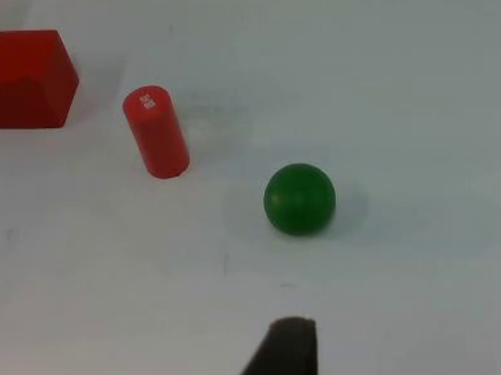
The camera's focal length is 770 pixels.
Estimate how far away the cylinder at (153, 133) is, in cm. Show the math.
Real size ≈ 2.9 cm
Edges: (136, 141), (179, 123)
Apparent size = √((179 - 136)² + (141 - 123)²) = 47 px
Depth = focal length × real size / apparent size = 770 × 2.9 / 47 = 47.5 cm
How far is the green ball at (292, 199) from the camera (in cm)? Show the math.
Real size ≈ 4.3 cm
Edges: (263, 199), (336, 199)
Apparent size = 336 - 263 = 73 px
Depth = focal length × real size / apparent size = 770 × 4.3 / 73 = 45.4 cm
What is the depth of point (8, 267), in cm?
47.0
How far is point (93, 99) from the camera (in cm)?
56.3
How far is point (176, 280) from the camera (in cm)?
45.9
